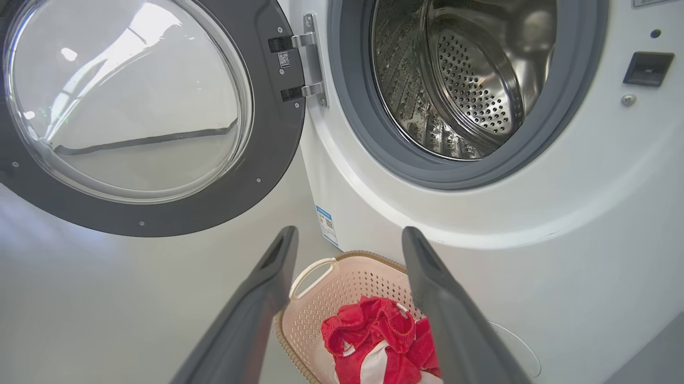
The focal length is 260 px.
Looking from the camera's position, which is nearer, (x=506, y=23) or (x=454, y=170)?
(x=454, y=170)

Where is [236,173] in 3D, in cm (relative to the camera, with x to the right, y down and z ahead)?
(-17.3, -2.8, 43.1)

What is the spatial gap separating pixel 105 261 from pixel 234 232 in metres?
0.353

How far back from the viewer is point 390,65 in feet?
1.713

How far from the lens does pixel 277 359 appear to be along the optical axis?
45.6 centimetres

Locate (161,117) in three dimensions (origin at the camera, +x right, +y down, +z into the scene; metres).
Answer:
(-0.245, -0.100, 0.349)

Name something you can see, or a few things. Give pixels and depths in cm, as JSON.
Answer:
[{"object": "door hinge", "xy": [312, 62], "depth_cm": 41.1}]

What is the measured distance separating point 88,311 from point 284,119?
63.9cm

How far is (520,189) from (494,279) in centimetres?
12.1

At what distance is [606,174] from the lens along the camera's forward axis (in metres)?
0.196

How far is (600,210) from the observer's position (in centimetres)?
20.1

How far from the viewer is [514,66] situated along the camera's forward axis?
0.475 meters

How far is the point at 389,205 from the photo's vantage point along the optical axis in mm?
432

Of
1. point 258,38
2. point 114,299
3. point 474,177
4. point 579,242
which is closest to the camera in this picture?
point 579,242

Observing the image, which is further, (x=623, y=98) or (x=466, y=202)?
(x=466, y=202)

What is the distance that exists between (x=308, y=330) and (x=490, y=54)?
61.1cm

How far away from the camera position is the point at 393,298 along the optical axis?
458 mm

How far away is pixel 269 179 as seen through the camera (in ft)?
1.525
